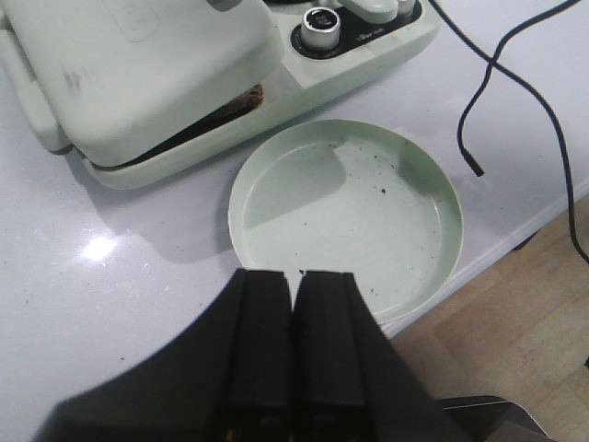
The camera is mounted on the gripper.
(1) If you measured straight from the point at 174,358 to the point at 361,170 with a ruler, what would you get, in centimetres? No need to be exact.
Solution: 33 centimeters
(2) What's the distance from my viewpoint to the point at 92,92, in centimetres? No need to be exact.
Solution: 30 centimeters
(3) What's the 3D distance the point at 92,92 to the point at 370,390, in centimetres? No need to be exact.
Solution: 29 centimeters
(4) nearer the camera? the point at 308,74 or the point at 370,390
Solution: the point at 370,390
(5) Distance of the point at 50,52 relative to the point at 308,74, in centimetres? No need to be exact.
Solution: 19 centimeters
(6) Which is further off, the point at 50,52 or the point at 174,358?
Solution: the point at 50,52
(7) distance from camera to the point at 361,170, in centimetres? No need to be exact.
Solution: 40 centimeters
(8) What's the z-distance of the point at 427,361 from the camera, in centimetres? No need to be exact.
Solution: 103 centimeters
